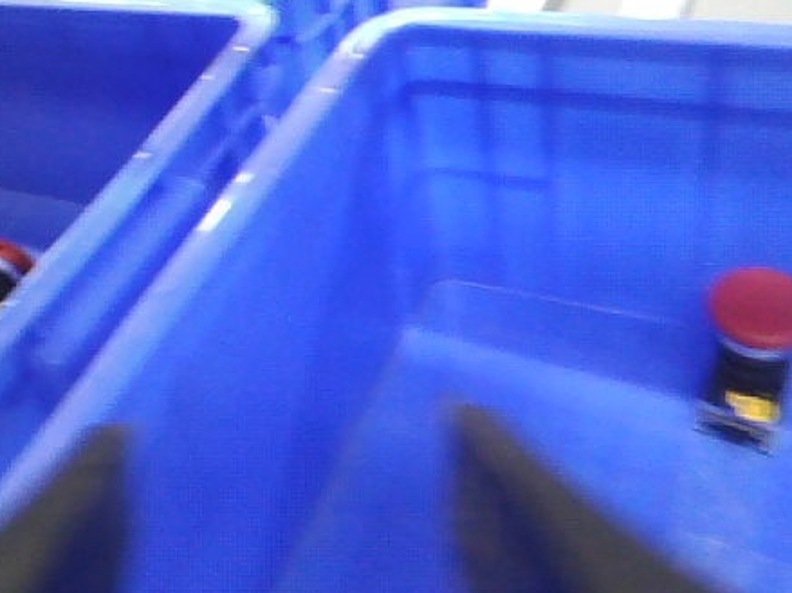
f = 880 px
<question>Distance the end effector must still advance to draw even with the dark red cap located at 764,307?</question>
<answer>19.6 cm forward.</answer>
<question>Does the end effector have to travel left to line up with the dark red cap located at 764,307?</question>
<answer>no</answer>
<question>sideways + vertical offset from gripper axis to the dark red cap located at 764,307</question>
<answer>17.8 cm right, 6.7 cm down.</answer>
